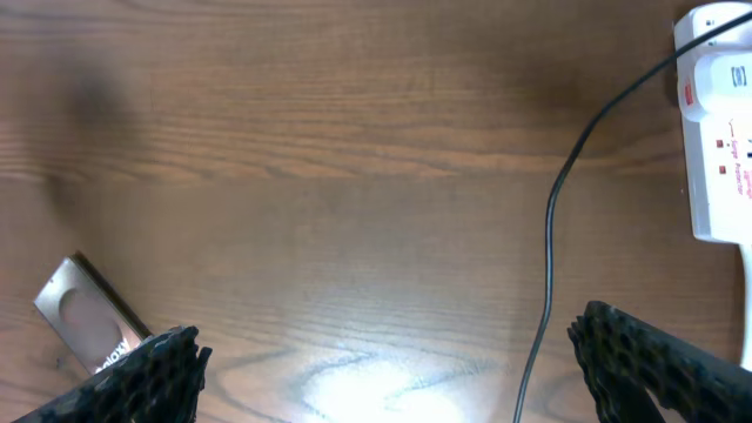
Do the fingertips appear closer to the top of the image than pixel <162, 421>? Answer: Yes
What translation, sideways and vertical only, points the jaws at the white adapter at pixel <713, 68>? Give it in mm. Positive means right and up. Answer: (265, 49)
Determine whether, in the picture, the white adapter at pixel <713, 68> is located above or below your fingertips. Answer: Above
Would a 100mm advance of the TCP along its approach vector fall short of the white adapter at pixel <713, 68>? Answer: Yes
